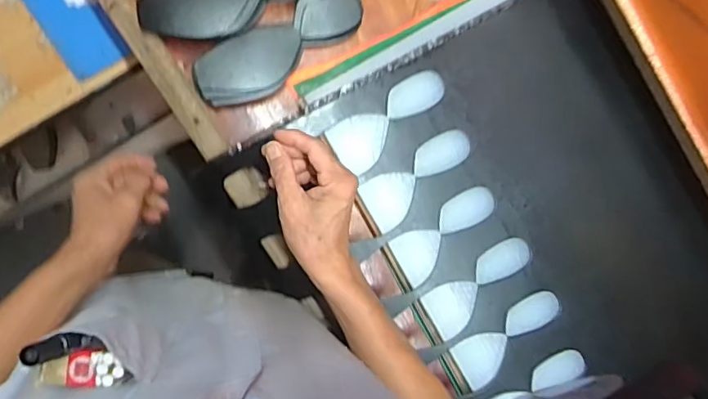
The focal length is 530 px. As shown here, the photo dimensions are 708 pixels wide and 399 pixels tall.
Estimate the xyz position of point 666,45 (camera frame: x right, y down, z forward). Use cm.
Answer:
(31.9, -15.7, 54.1)

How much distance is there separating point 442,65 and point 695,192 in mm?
318

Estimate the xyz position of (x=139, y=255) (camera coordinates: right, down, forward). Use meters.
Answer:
(-0.330, 0.086, 0.813)

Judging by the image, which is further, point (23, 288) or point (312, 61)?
point (312, 61)

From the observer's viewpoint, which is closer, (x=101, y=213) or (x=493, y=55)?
(x=101, y=213)

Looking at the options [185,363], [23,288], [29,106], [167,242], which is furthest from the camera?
[167,242]

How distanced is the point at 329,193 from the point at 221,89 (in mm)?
200

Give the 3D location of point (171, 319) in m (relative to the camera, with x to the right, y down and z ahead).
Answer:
(-0.158, 0.103, 0.457)

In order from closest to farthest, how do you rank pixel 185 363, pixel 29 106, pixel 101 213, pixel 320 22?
pixel 185 363 → pixel 101 213 → pixel 320 22 → pixel 29 106

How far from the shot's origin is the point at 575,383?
61.3 centimetres

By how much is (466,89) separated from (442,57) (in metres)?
0.04

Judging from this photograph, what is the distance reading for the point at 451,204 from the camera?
23.89 inches

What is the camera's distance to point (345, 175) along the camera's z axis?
0.47 m

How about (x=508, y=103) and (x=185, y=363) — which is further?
(x=508, y=103)

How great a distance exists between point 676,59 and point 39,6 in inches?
33.04

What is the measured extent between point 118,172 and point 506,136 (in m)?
0.43

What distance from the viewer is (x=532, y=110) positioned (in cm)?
61.1

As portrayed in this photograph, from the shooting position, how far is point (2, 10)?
2.557ft

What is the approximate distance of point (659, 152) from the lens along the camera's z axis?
0.61m

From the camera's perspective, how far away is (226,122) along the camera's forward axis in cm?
62.6

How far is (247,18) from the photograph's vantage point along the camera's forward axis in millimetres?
580

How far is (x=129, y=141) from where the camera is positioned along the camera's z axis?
4.203 ft

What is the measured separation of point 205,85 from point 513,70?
1.137ft
